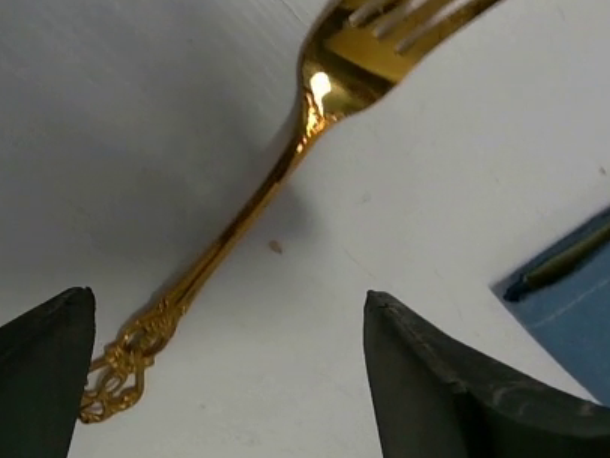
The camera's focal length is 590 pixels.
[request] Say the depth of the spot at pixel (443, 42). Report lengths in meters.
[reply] about 0.146 meters
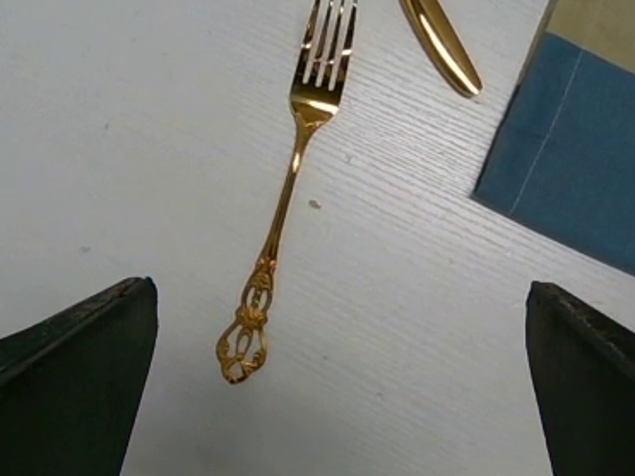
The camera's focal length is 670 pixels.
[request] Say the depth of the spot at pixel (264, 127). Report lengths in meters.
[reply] about 0.354 meters
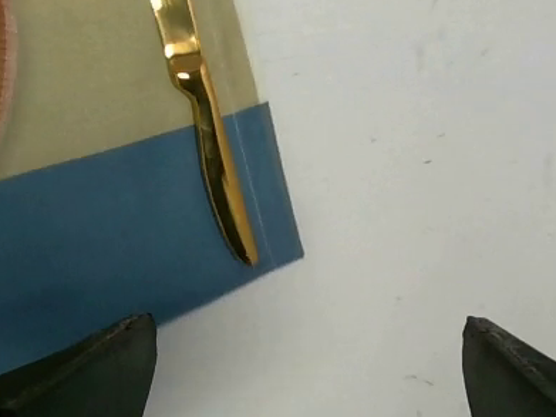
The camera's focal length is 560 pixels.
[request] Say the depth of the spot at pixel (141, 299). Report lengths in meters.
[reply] about 0.292 meters
